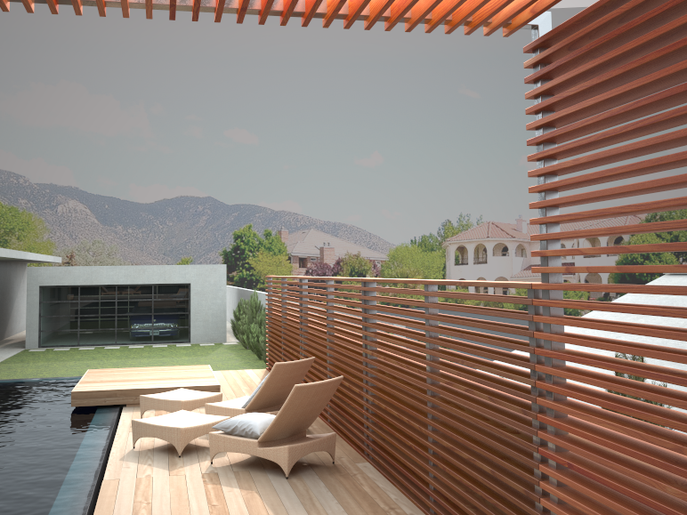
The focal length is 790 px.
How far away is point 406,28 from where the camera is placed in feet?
13.4

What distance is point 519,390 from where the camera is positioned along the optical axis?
4.46 m

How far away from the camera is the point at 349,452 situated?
8065mm

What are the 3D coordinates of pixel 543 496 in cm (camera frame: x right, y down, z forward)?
(104, 125, 425)

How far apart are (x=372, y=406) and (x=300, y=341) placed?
13.2 feet

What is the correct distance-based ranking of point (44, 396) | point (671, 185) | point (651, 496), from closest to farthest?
point (671, 185) → point (651, 496) → point (44, 396)

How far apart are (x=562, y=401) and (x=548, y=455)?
0.94 ft

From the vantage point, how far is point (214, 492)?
21.9 feet

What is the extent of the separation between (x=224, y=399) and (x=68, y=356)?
47.4ft

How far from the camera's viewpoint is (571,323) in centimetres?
384

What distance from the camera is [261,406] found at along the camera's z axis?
29.8ft

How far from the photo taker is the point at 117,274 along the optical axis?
2752cm

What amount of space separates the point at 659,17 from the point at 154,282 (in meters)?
26.0

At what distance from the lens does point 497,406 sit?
16.3ft

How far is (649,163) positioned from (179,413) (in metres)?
6.68

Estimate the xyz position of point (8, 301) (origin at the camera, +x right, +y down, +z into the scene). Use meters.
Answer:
(-13.49, 1.78, 31.60)

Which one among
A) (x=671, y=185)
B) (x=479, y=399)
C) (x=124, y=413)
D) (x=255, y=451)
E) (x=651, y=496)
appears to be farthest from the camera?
(x=124, y=413)

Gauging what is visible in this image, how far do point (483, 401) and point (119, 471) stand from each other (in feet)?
12.6

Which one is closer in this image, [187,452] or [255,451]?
[255,451]

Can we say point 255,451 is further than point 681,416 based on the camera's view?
Yes

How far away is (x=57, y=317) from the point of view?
2716 centimetres

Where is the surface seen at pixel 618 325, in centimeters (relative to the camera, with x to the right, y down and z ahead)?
(119, 29, 345)

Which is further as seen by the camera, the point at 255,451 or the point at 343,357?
the point at 343,357
